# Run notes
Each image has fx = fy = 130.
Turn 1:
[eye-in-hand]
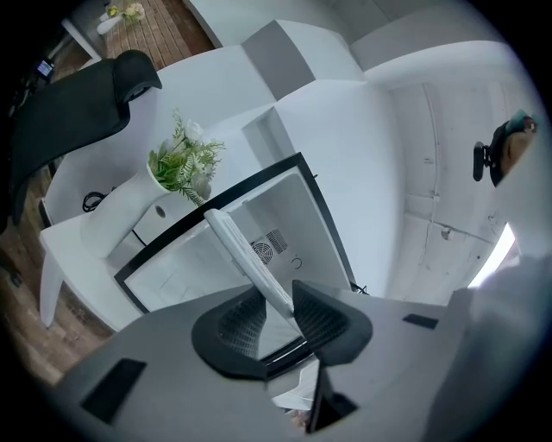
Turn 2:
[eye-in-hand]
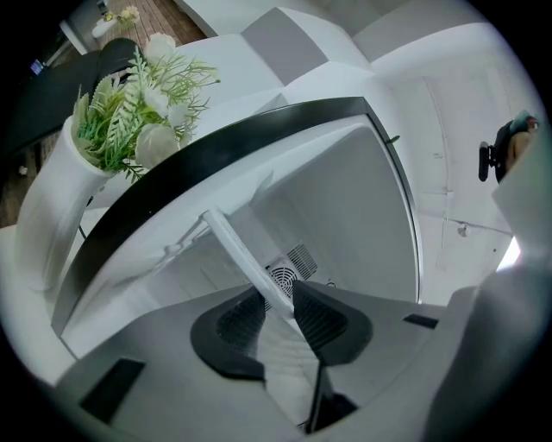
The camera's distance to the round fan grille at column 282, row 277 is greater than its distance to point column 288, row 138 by 20.4 cm.
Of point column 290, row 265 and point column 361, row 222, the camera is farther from point column 290, row 265.
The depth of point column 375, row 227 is 14.0 cm.
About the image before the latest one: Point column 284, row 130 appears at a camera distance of 56.8 cm.
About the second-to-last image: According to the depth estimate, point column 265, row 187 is 21.9 cm from the camera.
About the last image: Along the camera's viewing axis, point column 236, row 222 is 24.6 cm out.
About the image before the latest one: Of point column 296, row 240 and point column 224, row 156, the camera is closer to point column 296, row 240.
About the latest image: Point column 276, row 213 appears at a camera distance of 26.9 cm.
